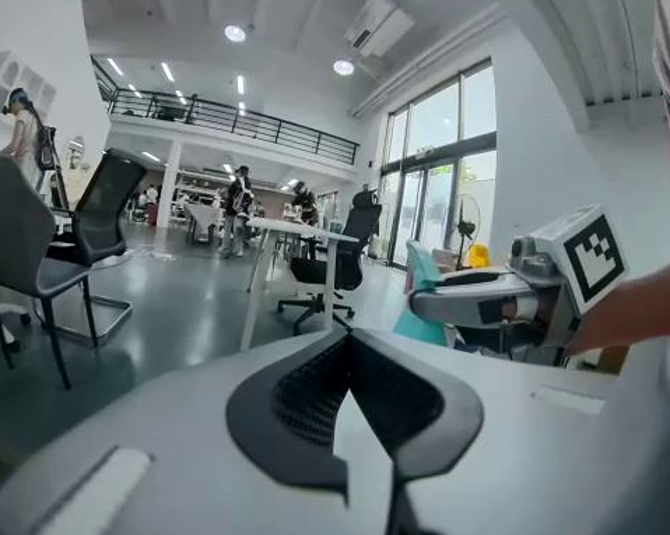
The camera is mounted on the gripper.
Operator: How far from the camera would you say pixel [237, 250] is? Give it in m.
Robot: 3.607m.
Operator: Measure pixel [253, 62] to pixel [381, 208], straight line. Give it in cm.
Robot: 651.4cm.
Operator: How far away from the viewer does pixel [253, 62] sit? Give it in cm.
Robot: 411.5cm.
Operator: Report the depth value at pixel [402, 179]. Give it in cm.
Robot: 461.1cm.
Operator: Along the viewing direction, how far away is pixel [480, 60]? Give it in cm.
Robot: 235.9cm.
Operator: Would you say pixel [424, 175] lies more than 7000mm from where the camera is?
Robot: No.
